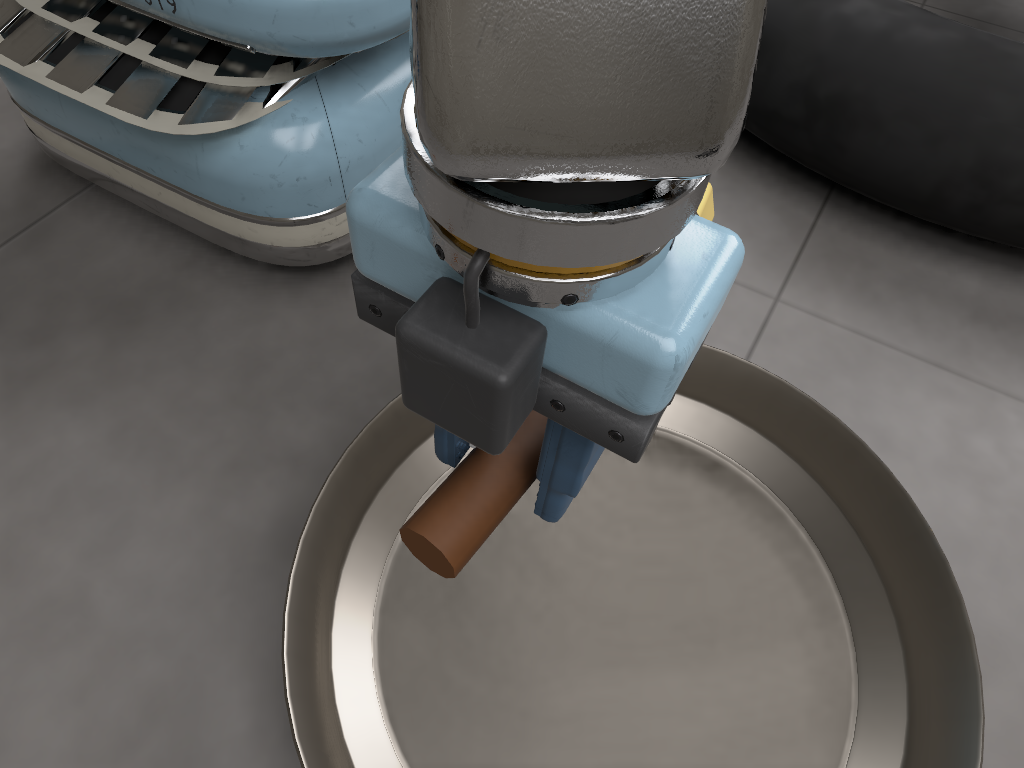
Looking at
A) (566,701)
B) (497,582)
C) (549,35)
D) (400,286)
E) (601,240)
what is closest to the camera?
(549,35)

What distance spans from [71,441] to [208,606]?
0.657 ft

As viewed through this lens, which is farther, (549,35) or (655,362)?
(655,362)

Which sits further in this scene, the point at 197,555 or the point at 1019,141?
the point at 1019,141

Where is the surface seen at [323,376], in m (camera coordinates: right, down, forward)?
(-0.170, -0.007, 0.638)

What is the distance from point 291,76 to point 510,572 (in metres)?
0.444

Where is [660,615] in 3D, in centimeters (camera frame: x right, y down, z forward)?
(10.8, 16.9, 51.7)

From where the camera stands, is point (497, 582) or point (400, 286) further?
point (497, 582)

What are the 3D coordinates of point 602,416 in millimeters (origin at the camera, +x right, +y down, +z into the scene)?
(24, 9, 186)

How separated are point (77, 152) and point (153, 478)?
37.2cm

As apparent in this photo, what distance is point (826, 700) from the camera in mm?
487

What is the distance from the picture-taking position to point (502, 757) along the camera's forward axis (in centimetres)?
46.0

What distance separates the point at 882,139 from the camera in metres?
0.695

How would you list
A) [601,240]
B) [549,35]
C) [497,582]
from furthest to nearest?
[497,582]
[601,240]
[549,35]

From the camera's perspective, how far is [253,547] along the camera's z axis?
1.782 ft

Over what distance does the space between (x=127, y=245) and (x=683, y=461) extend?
0.589 metres

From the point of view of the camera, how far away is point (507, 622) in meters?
0.511

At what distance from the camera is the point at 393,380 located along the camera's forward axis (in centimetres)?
63.7

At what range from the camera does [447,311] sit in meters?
0.168

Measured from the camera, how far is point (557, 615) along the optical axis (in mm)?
515

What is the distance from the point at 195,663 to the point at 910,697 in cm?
48.6

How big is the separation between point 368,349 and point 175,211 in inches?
9.53

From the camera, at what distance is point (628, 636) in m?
0.508
